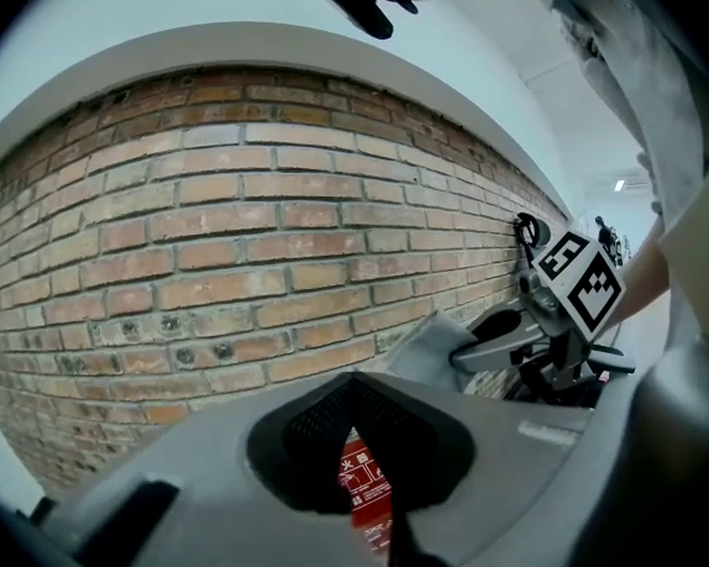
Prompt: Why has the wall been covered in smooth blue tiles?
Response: It isn't tiled in blue; the wall shows reddish-brown and tan bricks.

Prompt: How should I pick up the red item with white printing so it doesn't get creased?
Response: Grip it gently by an edge.

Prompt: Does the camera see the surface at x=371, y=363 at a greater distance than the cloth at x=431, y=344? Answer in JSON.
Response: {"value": true}

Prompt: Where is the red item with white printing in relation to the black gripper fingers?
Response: It is between the black fingers, just below their tips.

